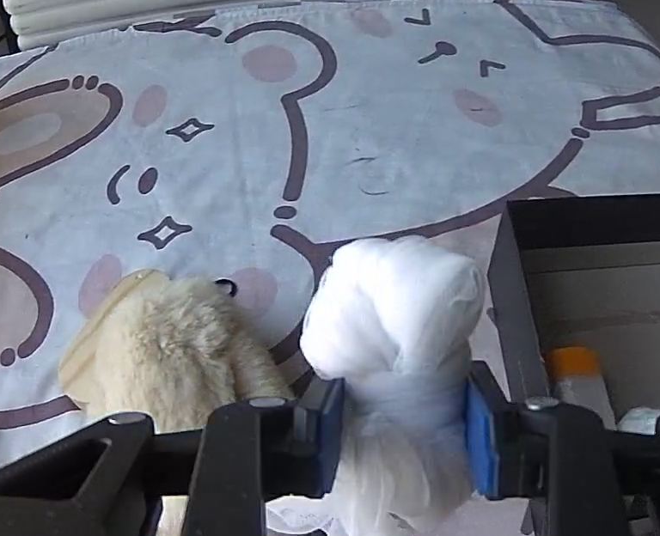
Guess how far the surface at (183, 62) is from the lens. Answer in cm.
53.1 centimeters.
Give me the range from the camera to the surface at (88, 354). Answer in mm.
348 millimeters.
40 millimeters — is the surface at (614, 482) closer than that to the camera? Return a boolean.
False
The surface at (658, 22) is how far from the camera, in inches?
33.6 inches.
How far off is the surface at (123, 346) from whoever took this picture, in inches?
11.6 inches.
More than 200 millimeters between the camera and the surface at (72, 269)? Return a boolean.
True
